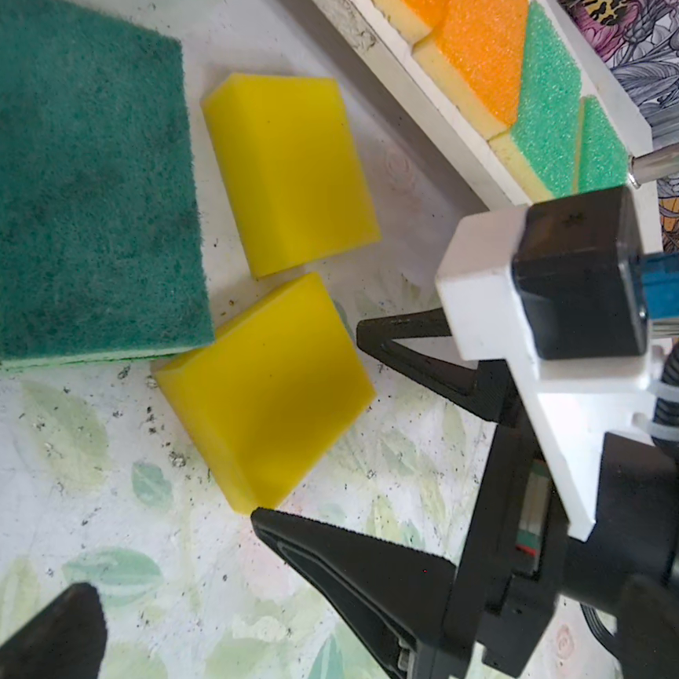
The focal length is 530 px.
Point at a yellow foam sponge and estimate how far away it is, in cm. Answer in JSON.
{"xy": [265, 394], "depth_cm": 23.3}
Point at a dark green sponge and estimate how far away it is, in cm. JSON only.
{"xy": [87, 214], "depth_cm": 17.5}
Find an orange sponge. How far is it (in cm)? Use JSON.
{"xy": [469, 53], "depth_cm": 28.0}
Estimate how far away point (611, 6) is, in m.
0.676
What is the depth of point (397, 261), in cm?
34.6
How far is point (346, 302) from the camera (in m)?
0.309
